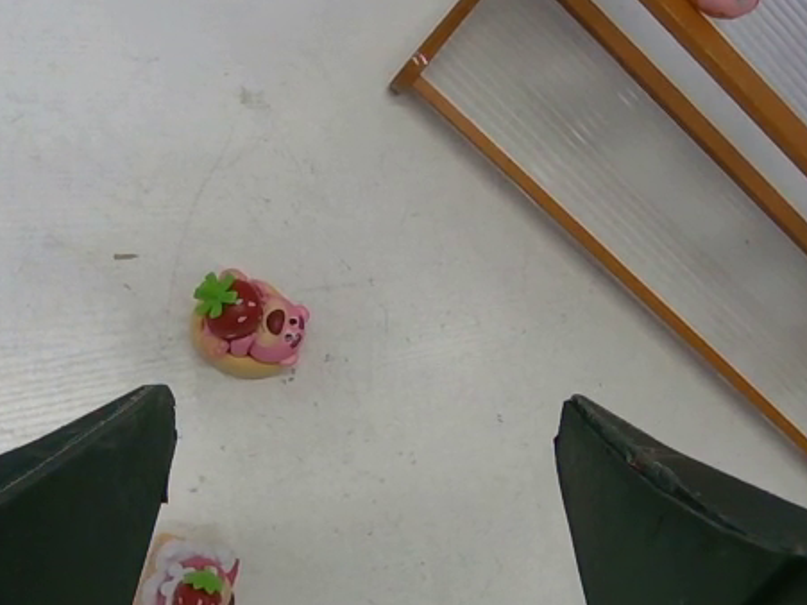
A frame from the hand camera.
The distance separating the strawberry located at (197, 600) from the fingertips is 19.4 cm.
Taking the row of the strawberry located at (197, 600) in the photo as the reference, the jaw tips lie above it.
